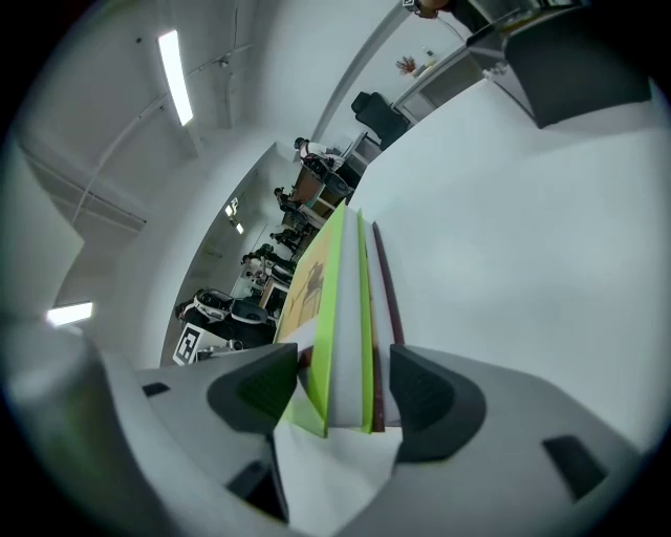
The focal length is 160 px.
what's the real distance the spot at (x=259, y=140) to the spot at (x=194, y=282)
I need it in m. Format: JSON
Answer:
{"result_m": 4.60}
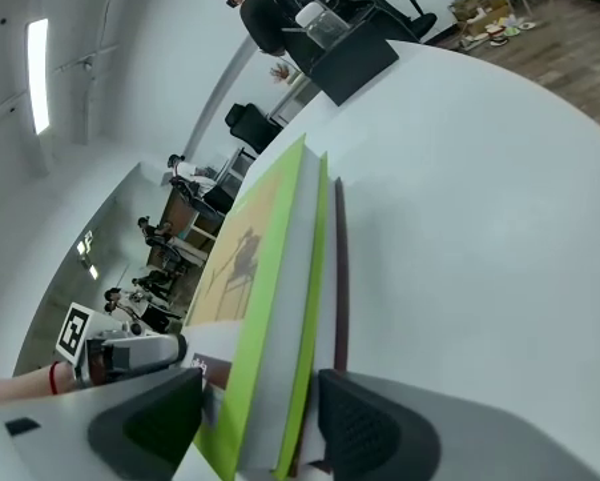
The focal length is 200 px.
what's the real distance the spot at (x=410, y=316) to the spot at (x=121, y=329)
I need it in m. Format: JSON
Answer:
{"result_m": 0.29}
